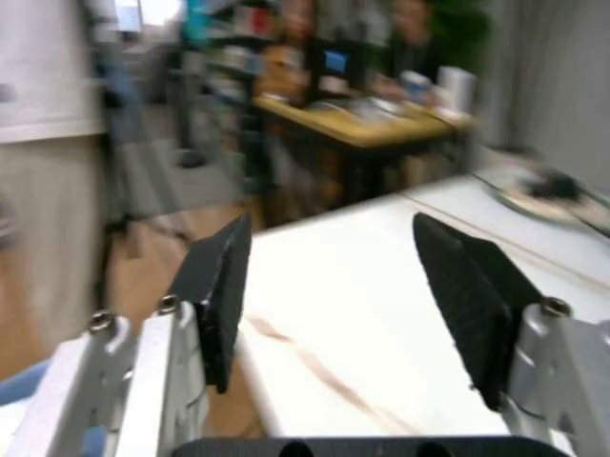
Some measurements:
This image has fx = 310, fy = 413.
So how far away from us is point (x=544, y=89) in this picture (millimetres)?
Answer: 2063 mm
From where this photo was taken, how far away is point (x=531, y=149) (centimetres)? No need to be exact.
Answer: 210 cm
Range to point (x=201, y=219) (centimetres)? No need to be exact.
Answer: 244 cm
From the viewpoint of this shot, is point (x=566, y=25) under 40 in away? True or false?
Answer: false
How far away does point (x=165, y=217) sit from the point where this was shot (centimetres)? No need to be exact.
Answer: 246 cm
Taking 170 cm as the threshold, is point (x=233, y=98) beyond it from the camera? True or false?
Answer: true
